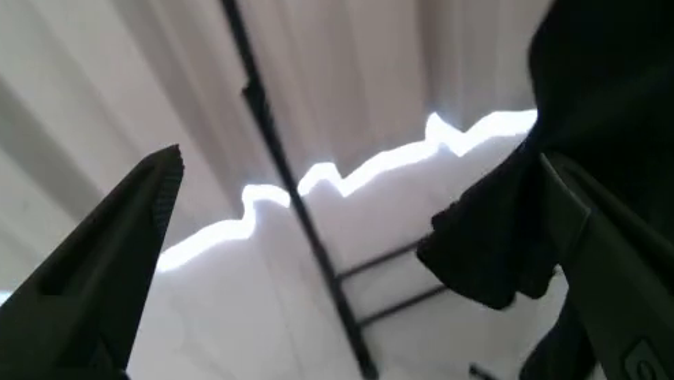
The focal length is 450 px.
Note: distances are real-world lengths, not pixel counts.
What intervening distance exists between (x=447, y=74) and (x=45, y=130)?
1.054 metres

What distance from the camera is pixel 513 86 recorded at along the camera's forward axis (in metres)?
1.401

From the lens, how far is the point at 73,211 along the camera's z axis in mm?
1173

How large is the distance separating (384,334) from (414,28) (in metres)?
0.775

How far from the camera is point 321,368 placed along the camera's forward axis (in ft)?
3.519

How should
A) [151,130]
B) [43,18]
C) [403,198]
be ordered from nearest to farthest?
[43,18] < [151,130] < [403,198]

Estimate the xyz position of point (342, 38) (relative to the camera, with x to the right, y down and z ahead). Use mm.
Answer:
(11, -373, 1082)

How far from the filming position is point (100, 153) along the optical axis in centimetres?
107.7

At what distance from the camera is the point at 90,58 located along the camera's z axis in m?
0.897

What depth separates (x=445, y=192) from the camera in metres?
1.321

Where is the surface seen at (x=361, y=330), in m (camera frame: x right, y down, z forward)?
(0.058, 0.349, 1.126)

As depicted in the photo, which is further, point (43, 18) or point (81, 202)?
point (81, 202)

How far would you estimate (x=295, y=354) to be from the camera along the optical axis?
1.097 meters

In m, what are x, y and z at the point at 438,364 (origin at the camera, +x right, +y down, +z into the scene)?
(0.231, 0.402, 1.052)

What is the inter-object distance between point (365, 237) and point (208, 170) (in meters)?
0.476

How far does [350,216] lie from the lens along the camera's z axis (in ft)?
4.291

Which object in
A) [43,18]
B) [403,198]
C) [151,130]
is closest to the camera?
[43,18]

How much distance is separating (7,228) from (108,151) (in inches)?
14.70

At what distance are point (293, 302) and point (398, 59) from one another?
27.78 inches

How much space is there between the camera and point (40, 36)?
83.6cm

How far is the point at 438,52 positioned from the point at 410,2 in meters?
0.187

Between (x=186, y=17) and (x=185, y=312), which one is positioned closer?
(x=186, y=17)

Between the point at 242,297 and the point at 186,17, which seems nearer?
the point at 186,17
